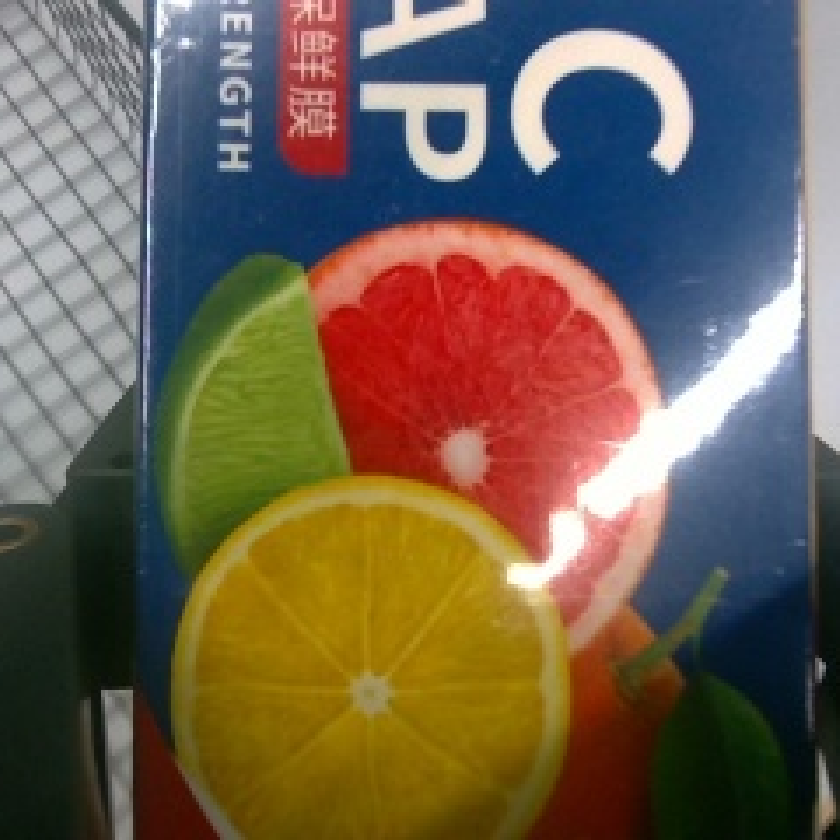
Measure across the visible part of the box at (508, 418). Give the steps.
Physical size ≈ 6.5 cm
Opposite edges: (145, 418), (806, 418)
Size in the image = 806 − 145 = 661 px
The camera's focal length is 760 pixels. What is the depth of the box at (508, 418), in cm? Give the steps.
Depth = focal length × physical size ÷ size in the image = 760 × 6.5 ÷ 661 = 7.5 cm
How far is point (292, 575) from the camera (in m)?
0.070
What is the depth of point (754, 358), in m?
0.075
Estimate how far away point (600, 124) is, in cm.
7.7
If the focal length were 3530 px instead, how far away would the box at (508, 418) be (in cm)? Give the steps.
Depth = focal length × physical size ÷ size in the image = 3530 × 6.5 ÷ 661 = 34.7 cm
